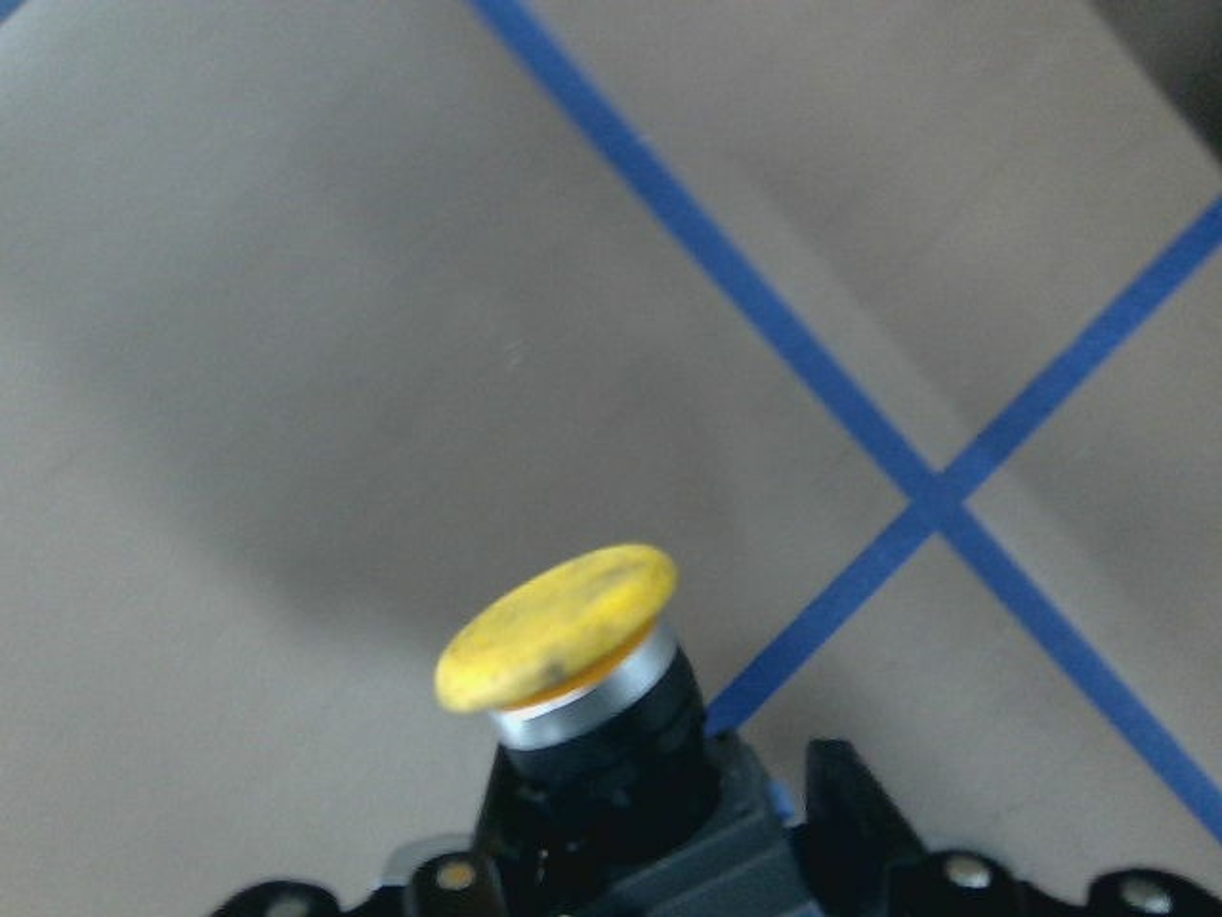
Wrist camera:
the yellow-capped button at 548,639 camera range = 131 millimeters
